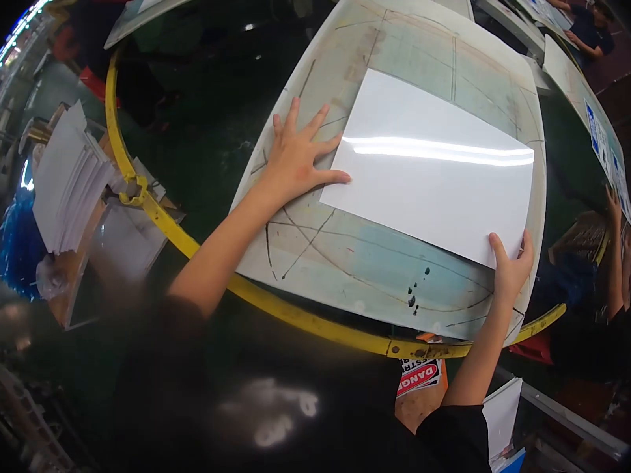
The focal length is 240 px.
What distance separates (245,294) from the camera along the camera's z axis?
1.555 feet

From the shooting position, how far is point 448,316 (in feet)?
1.124

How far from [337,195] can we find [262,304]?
27.4cm

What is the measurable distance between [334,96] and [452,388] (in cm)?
53.6

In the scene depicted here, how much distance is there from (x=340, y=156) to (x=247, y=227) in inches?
6.77

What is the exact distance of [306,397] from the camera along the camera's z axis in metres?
0.230

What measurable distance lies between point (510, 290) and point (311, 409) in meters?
0.326

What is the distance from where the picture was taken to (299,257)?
34.4 cm

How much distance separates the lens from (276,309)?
0.474 m

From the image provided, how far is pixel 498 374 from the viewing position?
50.9 cm

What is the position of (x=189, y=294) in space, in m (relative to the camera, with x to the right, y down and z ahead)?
(-0.157, 0.071, 0.266)

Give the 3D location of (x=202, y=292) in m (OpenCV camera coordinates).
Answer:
(-0.139, 0.068, 0.268)

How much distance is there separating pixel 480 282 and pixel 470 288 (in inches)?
0.96

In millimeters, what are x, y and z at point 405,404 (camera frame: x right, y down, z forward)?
(515, 968, 1077)

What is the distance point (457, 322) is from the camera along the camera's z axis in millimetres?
340

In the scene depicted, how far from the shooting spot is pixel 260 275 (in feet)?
1.133

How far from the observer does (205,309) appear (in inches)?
11.00
